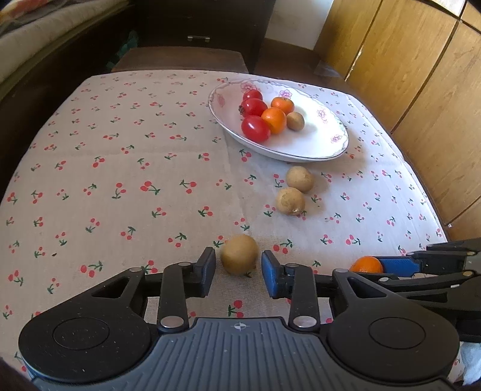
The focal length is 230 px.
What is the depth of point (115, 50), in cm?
52.9
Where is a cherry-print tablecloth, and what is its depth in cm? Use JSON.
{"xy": [120, 168], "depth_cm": 20.0}
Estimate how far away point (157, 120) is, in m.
0.257
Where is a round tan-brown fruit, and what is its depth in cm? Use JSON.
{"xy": [239, 254], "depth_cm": 14.9}
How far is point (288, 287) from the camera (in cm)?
10.0
